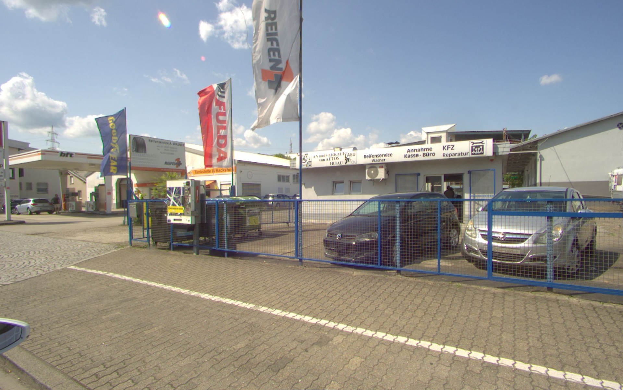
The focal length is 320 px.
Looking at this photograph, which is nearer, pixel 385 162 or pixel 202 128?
pixel 202 128

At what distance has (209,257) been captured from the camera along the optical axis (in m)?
7.30

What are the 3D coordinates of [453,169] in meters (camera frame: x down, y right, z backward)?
(-1.28, 5.97, -13.45)

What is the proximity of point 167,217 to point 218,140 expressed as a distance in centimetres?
549

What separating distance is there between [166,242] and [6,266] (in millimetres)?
3335

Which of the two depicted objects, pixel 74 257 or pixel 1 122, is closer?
pixel 74 257

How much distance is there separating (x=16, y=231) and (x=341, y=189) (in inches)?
594

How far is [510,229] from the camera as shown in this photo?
16.9ft

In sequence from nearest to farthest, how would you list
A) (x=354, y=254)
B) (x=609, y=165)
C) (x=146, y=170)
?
(x=354, y=254) < (x=146, y=170) < (x=609, y=165)

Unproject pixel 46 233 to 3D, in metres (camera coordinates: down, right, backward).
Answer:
(1.28, -10.75, -12.92)

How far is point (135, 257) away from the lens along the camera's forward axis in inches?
300

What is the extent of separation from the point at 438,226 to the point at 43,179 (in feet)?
203

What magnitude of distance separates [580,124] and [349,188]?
22914 millimetres

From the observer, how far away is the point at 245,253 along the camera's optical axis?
25.2 ft

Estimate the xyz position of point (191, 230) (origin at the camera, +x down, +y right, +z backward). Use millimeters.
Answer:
(701, -2942, -7767)

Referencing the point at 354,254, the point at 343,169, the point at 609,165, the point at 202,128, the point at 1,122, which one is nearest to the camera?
the point at 354,254

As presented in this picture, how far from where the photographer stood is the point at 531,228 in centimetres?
514

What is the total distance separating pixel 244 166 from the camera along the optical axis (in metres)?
30.8

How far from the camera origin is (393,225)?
543 centimetres

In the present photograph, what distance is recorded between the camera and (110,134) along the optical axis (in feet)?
55.9

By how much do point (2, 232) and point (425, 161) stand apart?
60.3ft

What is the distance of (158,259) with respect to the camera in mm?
7279

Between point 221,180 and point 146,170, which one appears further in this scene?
point 221,180
